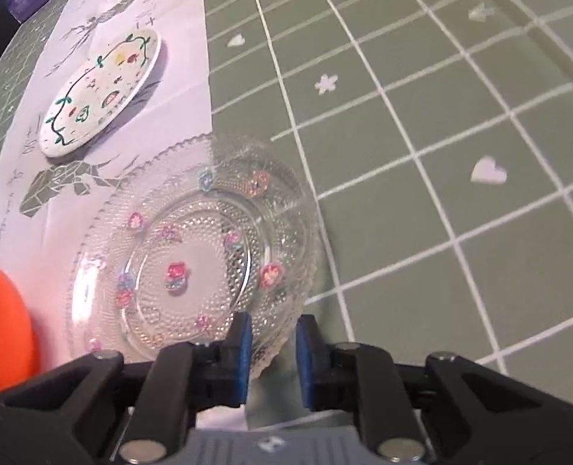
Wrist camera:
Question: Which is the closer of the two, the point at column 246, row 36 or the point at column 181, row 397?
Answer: point at column 181, row 397

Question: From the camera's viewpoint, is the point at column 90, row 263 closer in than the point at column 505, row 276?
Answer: Nope.

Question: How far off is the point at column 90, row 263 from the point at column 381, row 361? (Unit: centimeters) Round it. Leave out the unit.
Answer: 20

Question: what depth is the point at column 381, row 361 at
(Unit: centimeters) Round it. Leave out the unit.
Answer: 9

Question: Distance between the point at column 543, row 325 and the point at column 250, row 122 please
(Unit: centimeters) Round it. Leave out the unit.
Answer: 19

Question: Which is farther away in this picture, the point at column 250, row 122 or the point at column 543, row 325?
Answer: point at column 250, row 122

